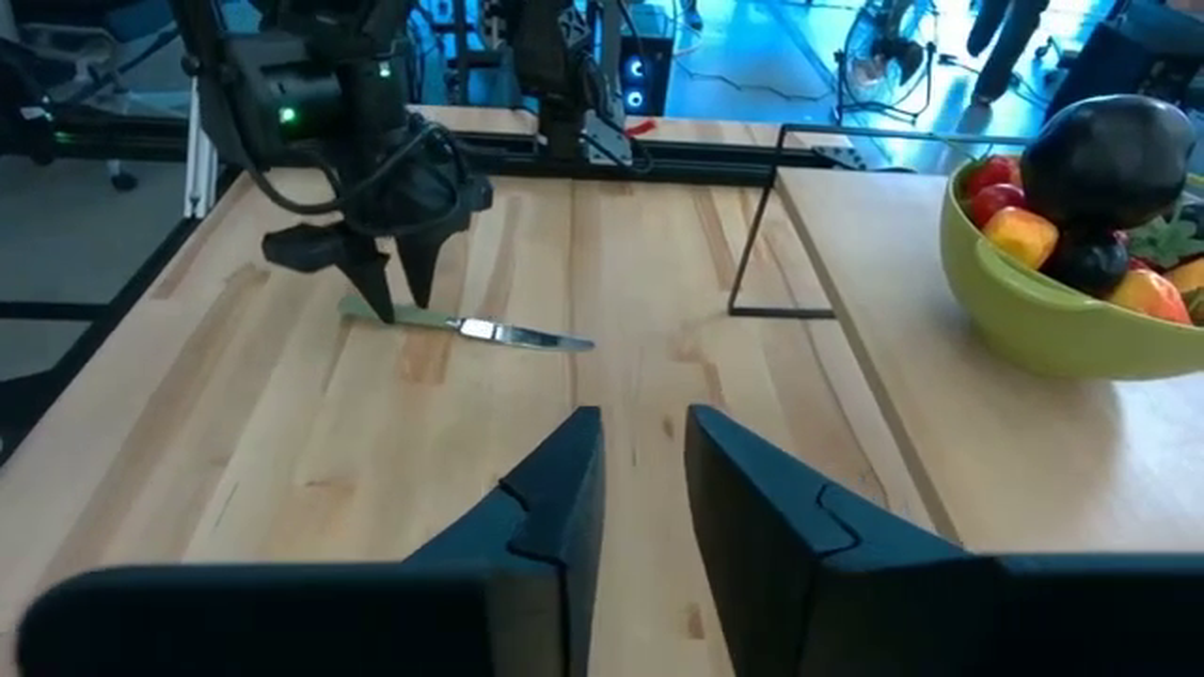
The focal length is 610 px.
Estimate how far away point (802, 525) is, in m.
0.067
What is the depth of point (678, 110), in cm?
263.7
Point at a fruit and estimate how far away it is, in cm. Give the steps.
Position in the image: (1018, 228)
Edges: (996, 215), (1050, 252)
Size in the image = √((1050 - 996)² + (252 - 215)²) = 65 px
Real size ≈ 2.7 cm
Distance from the camera = focal length · real size / size in the image = 610 · 2.7 / 65 = 25.3 cm
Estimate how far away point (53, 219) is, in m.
1.936
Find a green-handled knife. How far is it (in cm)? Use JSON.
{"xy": [482, 330], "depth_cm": 52.0}
